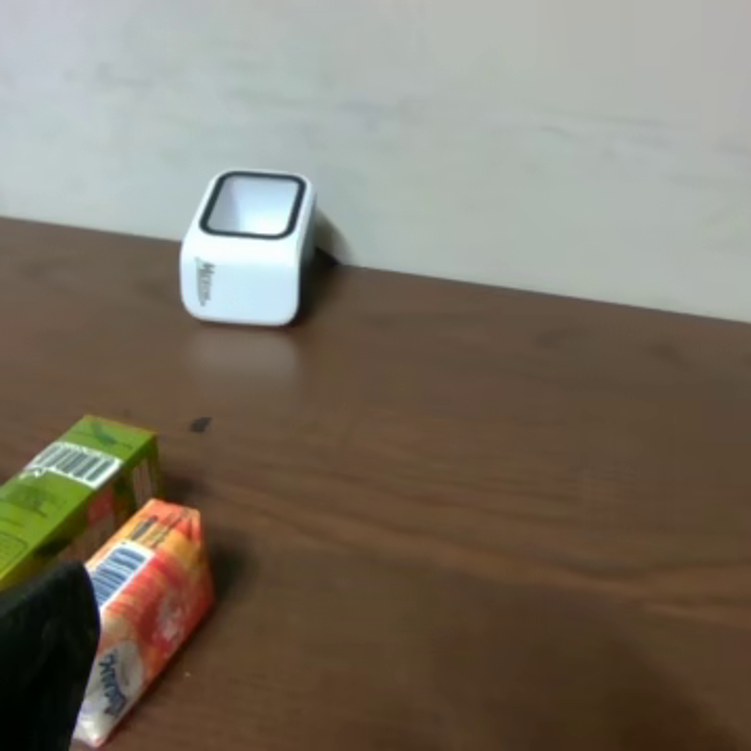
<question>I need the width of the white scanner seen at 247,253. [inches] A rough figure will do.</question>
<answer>Approximately 4 in.</answer>
